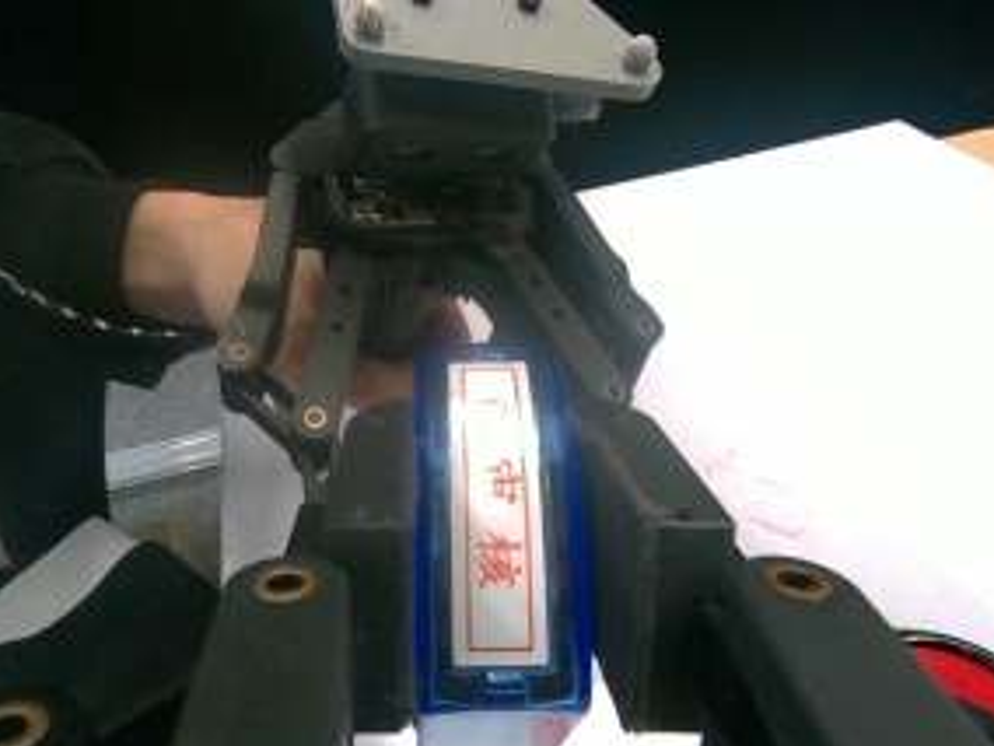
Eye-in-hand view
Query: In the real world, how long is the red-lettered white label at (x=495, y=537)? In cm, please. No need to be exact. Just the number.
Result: 4
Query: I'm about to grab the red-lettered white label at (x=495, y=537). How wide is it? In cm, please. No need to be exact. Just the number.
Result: 1
